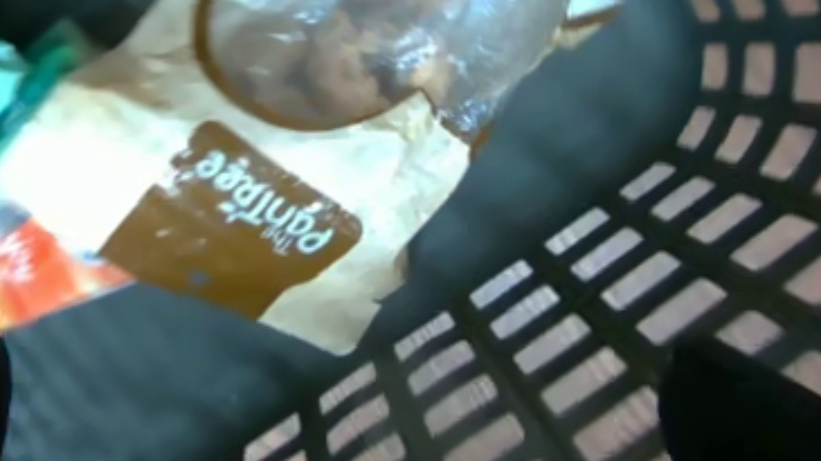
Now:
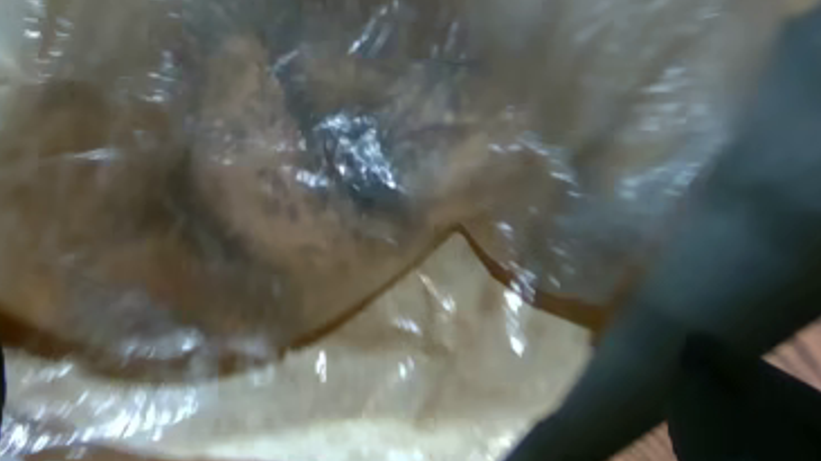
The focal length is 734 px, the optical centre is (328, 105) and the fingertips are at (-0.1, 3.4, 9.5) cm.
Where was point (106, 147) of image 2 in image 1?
[286, 34]
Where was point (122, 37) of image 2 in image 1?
out of view
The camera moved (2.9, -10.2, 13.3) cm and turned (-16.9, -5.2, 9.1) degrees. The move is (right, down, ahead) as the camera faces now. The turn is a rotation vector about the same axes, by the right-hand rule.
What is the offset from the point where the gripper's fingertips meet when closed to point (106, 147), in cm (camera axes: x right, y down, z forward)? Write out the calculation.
Match in image 1: (286, 34)
Lens distortion: small
Corrected for the turn = (286, 34) rotated by (16.9, 5.2, -9.1) degrees = (323, -194)
Shift in y = -194 - 147 = -341 px
Pixels from centre = -194 - 105 = -299 px
Depth = (focal length · move down - pixels from centre · move ahead) / shift = (734 · (-10.2) - (-299) · 13.3) / (-341) = (-7486.8 - (-3976.7)) / (-341) = -3510.1 / (-341) = 10.3 cm
Right of the camera = (x - centre x) · depth / focal length = (106 - 328) · 10.3 / 734 = -3.1 cm
Down from the camera = (y - centre y) · depth / focal length = (147 - 105) · 10.3 / 734 = 0.6 cm
From the fingertips = (right, down, depth) - fingertips = (-3.1, 0.6, 10.3) - (-0.1, 3.4, 9.5) = (-3.0, -2.8, 0.8) cm
If I closed now, would that point be between the fingertips? no
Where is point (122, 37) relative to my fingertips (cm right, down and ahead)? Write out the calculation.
Match in image 1: out of view, so can't triangulate
Estimated depth ≈ 10.7 cm
Right of the camera = (x - centre x) · depth / focal length = (122 - 328) · 10.7 / 734 = -3.0 cm
Down from the camera = (y - centre y) · depth / focal length = (37 - 105) · 10.7 / 734 = -1.0 cm
From the fingertips = (right, down, depth) - fingertips = (-3.0, -1.0, 10.7) - (-0.1, 3.4, 9.5) = (-2.9, -4.4, 1.2) cm
If I closed now, would that point be between the fingertips? no
